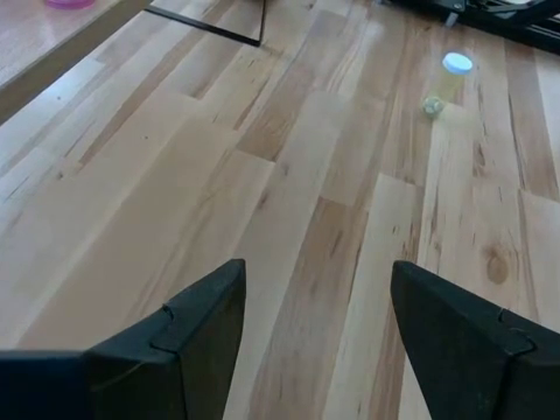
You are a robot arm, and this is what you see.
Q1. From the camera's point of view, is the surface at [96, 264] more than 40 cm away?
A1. no

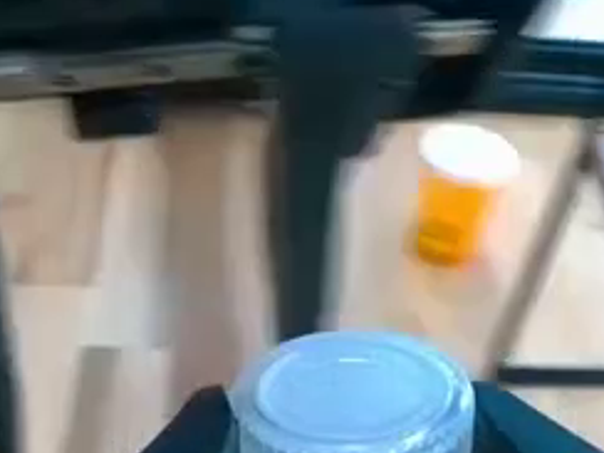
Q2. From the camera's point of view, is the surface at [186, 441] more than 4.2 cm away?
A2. yes

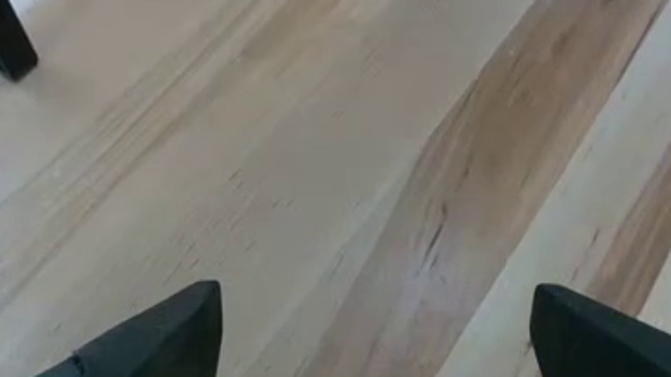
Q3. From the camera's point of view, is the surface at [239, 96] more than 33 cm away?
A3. no

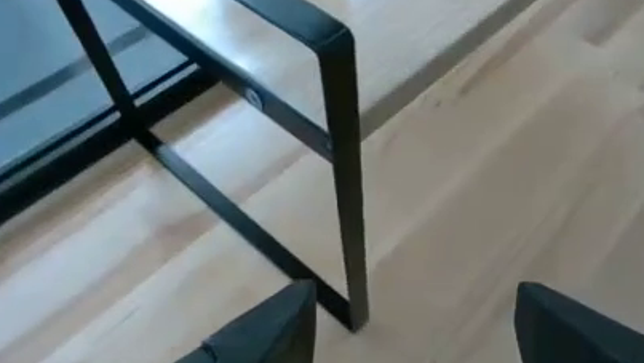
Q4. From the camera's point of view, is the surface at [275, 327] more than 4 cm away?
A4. yes

